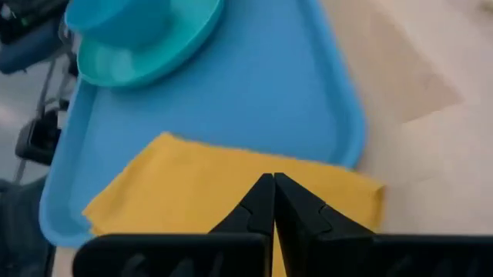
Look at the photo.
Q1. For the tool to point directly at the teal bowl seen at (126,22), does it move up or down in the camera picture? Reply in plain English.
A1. Up, in the image.

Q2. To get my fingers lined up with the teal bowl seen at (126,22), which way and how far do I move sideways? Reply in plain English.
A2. From here, 15.4 centimetres left.

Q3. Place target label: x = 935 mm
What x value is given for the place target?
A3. The place target's x value is 935 mm.

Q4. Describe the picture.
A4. A black gripper is above a blue tray holding a folded yellow cloth and blue and teal dishes, on a light wooden surface.

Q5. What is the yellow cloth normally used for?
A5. Wiping or drying things

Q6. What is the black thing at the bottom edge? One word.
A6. Gripper

